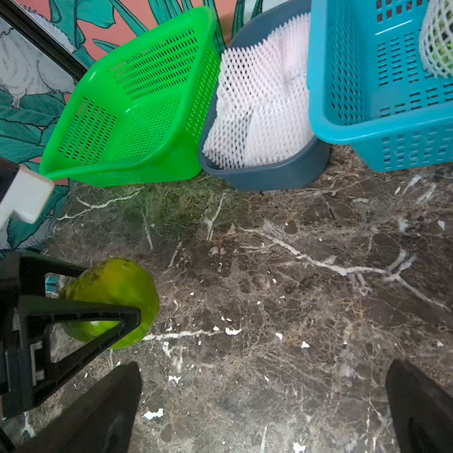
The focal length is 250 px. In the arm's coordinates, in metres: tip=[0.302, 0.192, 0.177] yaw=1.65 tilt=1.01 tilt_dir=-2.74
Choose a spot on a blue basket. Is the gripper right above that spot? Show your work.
Blue basket: at (409, 118)
Where the gripper would land: (343, 375)
Offset right in the picture ≈ 0.083 m
Offset up in the picture ≈ 0.139 m
Picture right, in the arm's axes = (cos(yaw), sin(yaw)) = (cos(1.65), sin(1.65)) = (-0.079, 0.997)
Picture up, in the arm's axes = (-sin(yaw), cos(yaw)) = (-0.997, -0.079)
Move = offset right × picture right + offset up × picture up = 0.083 × (-0.079, 0.997) + 0.139 × (-0.997, -0.079) = (-0.145, 0.072) m
Goal = tip + move = (0.302, 0.192) + (-0.145, 0.072) = (0.157, 0.264) m
Distance to move = √((-0.145)² + 0.072²) = 0.162 m
Lined up (within 0.02 m)? 0.162 ≥ 0.02, so no
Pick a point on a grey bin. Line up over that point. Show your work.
Grey bin: at (296, 172)
Where the gripper would land: (343, 375)
Offset right in the picture ≈ -0.013 m
Offset up in the picture ≈ 0.179 m
Picture right, in the arm's axes = (cos(yaw), sin(yaw)) = (cos(1.65), sin(1.65)) = (-0.079, 0.997)
Picture up, in the arm's axes = (-sin(yaw), cos(yaw)) = (-0.997, -0.079)
Move = offset right × picture right + offset up × picture up = -0.013 × (-0.079, 0.997) + 0.179 × (-0.997, -0.079) = (-0.177, -0.027) m
Goal = tip + move = (0.302, 0.192) + (-0.177, -0.027) = (0.125, 0.165) m
Distance to move = √((-0.177)² + (-0.027)²) = 0.179 m
Already lined up (within 0.02 m)? 0.179 ≥ 0.02, so no
